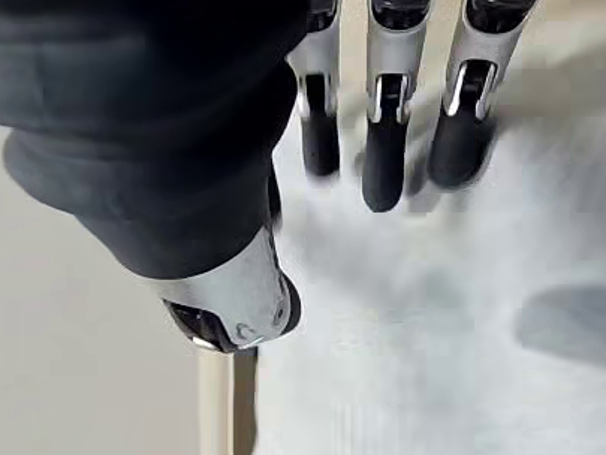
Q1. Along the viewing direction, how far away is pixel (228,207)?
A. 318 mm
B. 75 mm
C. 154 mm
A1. B.

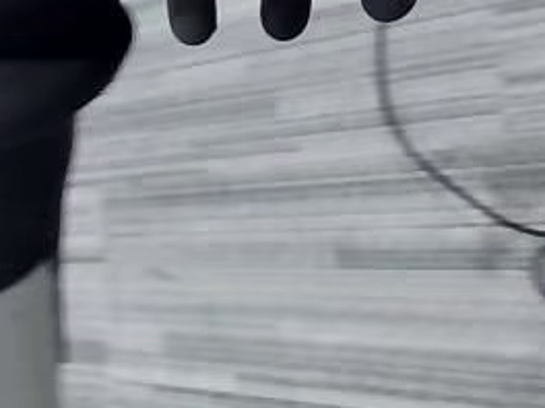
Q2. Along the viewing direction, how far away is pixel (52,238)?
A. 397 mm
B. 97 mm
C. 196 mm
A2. B.

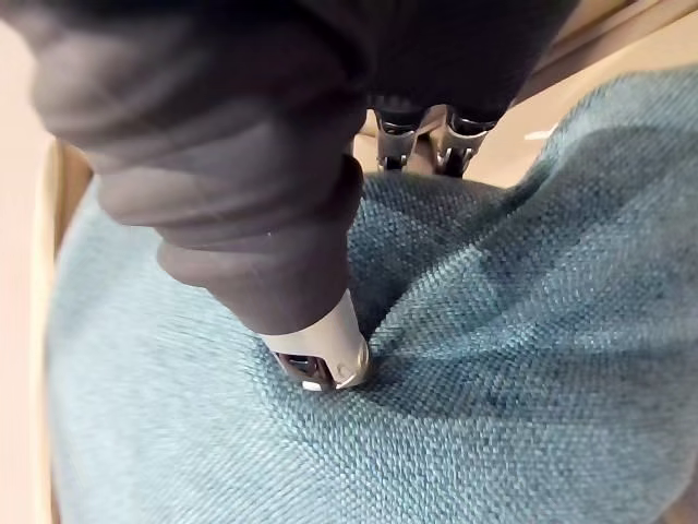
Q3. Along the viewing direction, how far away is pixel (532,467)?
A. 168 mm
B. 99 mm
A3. B.

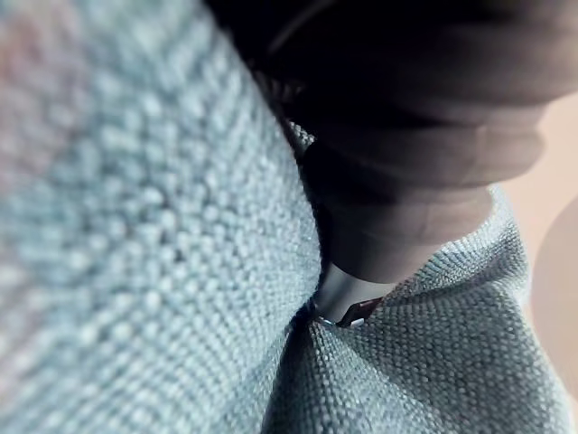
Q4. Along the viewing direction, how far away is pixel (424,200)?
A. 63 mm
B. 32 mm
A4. A.

